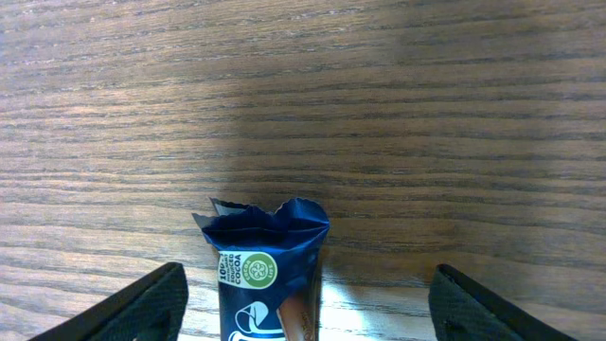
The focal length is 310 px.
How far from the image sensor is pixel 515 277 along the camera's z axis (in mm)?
95

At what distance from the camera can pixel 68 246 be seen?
5.02 inches

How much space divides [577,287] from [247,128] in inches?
4.54

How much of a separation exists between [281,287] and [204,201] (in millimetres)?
46

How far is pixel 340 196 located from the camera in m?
0.104

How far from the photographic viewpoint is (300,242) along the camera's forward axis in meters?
0.090

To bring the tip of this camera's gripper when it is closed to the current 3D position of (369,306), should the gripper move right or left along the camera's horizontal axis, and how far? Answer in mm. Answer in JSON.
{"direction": "right", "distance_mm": 23}

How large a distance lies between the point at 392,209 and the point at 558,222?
4.9 centimetres

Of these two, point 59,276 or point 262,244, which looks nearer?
point 262,244

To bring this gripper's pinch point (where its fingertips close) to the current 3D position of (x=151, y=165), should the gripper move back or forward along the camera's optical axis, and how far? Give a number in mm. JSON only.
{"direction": "forward", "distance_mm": 22}

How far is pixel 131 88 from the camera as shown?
0.382 ft

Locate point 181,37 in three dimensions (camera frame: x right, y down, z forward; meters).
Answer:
(-0.045, -0.049, 0.111)

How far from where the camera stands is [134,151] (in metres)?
0.118

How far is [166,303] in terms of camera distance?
0.277ft

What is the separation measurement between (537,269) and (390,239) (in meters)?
0.045

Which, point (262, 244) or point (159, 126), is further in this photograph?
point (159, 126)

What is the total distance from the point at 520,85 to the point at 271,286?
0.094 m

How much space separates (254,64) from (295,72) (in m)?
0.015

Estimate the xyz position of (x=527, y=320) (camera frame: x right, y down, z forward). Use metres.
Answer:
(0.045, 0.030, 0.061)

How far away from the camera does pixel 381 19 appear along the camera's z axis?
0.097m

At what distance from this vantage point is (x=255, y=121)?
4.24 inches

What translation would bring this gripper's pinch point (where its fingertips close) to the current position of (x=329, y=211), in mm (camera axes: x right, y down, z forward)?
(9, -20, 10)

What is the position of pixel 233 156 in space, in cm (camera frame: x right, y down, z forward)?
(-2.6, -0.5, 11.0)

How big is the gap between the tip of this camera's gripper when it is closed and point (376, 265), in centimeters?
2.6

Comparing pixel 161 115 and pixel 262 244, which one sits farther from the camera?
pixel 161 115
